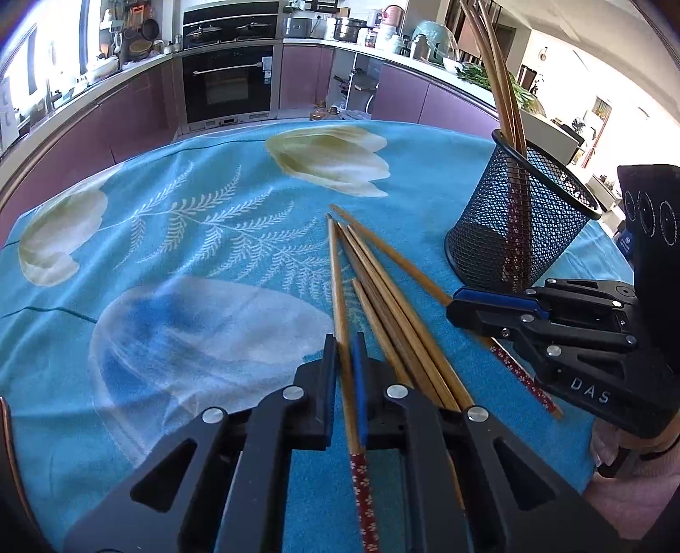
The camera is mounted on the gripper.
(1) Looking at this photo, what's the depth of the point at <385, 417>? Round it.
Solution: Approximately 3 in.
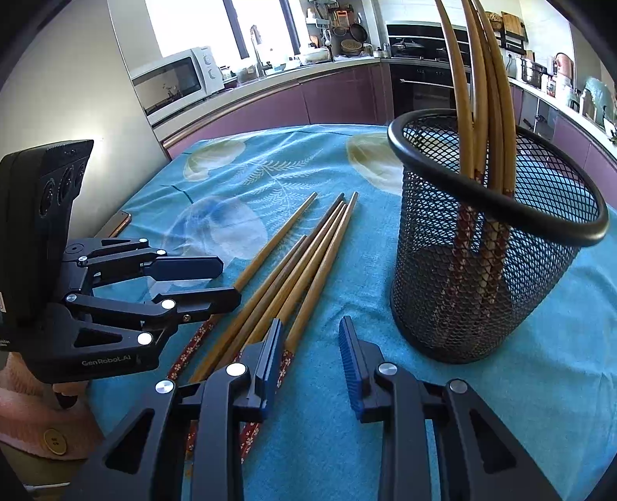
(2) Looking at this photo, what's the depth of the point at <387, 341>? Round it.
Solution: Approximately 5 in.
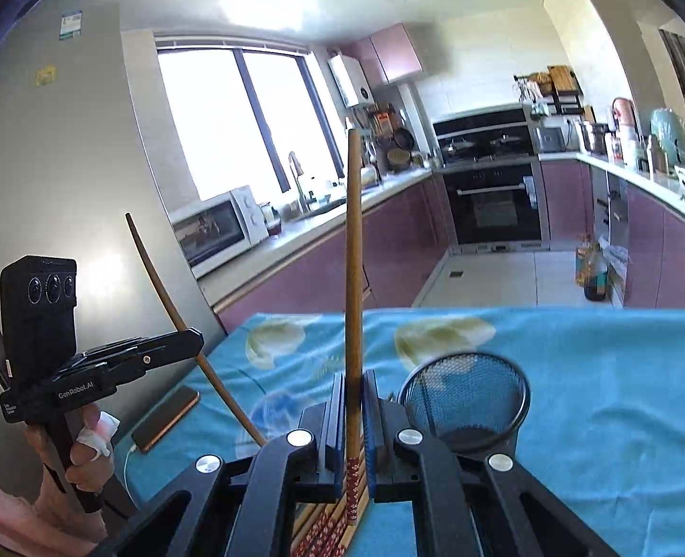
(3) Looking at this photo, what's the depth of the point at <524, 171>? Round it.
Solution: Approximately 71 in.
